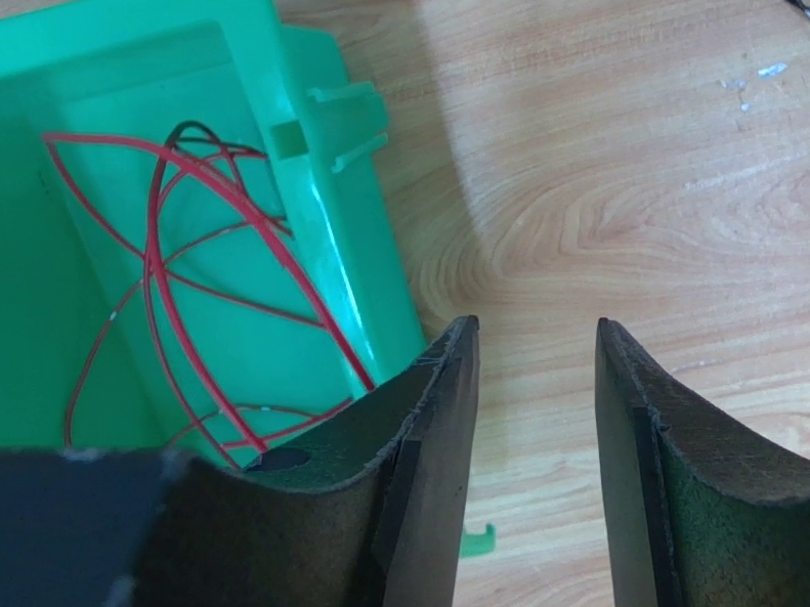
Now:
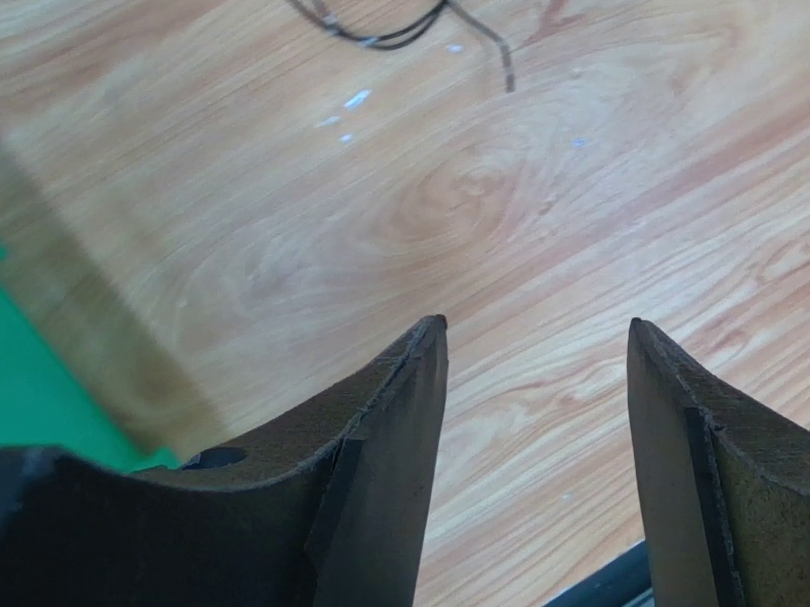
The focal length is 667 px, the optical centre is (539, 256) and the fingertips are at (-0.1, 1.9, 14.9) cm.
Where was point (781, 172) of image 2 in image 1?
out of view
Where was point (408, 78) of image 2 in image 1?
out of view
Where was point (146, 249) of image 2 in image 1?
[508, 157]
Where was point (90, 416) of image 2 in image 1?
[402, 299]
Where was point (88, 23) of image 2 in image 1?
out of view
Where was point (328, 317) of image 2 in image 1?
[651, 282]
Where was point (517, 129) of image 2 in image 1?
out of view
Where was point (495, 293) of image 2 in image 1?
out of view
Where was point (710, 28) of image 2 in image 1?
out of view
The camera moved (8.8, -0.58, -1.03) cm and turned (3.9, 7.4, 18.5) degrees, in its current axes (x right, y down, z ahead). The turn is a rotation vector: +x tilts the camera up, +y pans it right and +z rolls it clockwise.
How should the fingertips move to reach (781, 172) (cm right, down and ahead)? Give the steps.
Match in image 1: out of view, so can't triangulate
Depth ≈ 26.3 cm
Right of the camera = (x - centre x) × depth / focal length = (781 - 539) × 26.3 / 667 = 9.5 cm
Down from the camera = (y - centre y) × depth / focal length = (172 - 256) × 26.3 / 667 = -3.3 cm
Offset = (right, down, depth) - fingertips = (9.5, -3.3, 26.3) - (-0.1, 1.9, 14.9) = (9.6, -5.2, 11.4) cm
If I closed now, would that point be between the fingertips? no
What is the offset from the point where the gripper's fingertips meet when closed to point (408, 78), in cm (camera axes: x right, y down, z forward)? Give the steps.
Match in image 1: out of view, so can't triangulate
Depth ≈ 22.9 cm
Right of the camera = (x - centre x) × depth / focal length = (408 - 539) × 22.9 / 667 = -4.5 cm
Down from the camera = (y - centre y) × depth / focal length = (78 - 256) × 22.9 / 667 = -6.1 cm
Offset = (right, down, depth) - fingertips = (-4.5, -6.1, 22.9) - (-0.1, 1.9, 14.9) = (-4.4, -8.0, 8.0) cm
If I closed now, would that point be between the fingertips? no
